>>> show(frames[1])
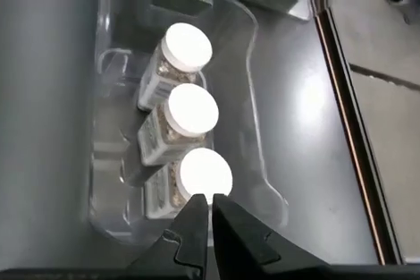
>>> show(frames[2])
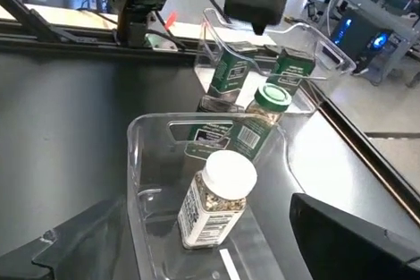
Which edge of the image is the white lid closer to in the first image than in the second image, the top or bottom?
top
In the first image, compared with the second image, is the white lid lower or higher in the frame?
higher
